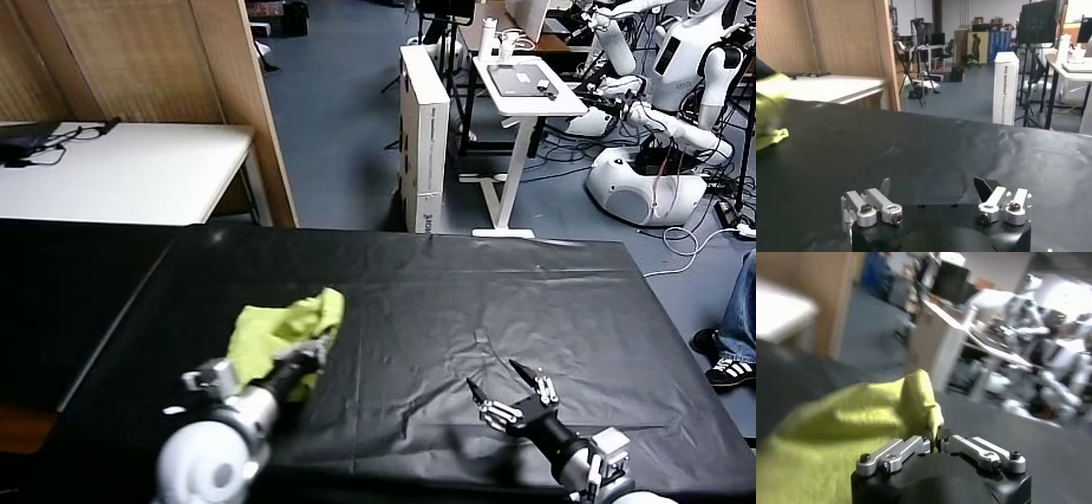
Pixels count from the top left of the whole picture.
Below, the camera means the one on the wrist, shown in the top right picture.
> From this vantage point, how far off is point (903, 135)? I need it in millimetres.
About 569 mm
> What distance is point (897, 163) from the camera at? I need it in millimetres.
About 446 mm
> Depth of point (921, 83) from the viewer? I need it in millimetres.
About 4277 mm
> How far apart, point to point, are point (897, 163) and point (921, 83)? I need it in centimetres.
About 393.1 cm
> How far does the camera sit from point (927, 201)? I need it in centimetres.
About 33.7 cm
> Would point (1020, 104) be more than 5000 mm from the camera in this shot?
No
